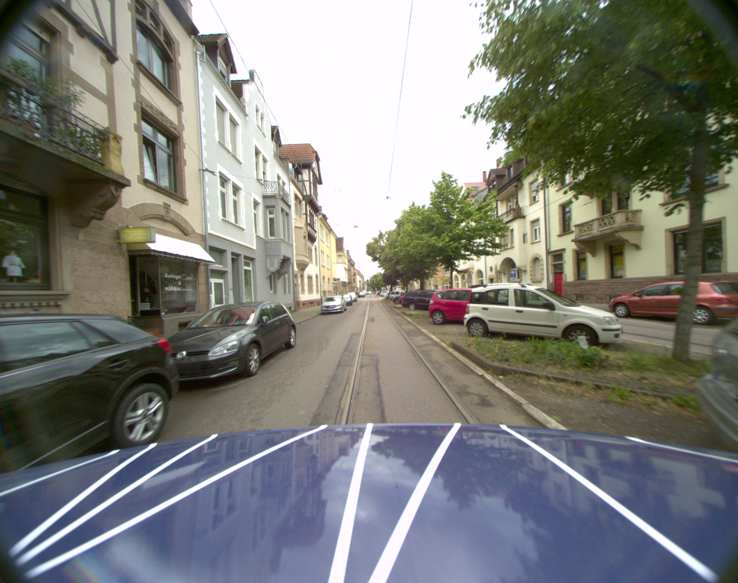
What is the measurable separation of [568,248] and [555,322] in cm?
1812

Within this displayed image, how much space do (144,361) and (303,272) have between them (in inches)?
918

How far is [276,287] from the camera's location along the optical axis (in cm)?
1848

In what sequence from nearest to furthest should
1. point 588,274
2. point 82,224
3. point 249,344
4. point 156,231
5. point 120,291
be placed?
point 249,344 < point 82,224 < point 120,291 < point 156,231 < point 588,274

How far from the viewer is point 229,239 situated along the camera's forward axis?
12497mm

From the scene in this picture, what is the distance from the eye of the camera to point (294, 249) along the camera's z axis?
22963 millimetres

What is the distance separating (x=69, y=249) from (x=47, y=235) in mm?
393

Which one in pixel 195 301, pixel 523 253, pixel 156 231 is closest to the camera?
pixel 156 231

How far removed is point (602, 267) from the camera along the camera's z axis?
17.1m

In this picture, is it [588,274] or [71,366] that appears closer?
[71,366]

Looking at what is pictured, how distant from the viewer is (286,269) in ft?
61.5

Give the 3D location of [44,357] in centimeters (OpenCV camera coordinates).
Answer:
(-297, 57, 236)

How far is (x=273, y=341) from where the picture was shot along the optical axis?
20.8 ft

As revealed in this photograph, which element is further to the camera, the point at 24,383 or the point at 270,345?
the point at 270,345

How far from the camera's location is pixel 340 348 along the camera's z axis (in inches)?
308

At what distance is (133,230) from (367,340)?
767 centimetres

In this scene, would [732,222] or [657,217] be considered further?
[657,217]

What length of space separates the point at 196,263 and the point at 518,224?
26.6 m

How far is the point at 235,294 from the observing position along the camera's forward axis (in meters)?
13.5

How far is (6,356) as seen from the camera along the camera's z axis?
2.03m

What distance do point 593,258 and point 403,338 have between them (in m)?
17.1

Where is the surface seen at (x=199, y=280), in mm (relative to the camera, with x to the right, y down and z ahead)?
(-6760, -562, 10262)

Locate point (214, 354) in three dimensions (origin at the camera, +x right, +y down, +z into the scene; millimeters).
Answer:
(-2715, 1041, 4500)
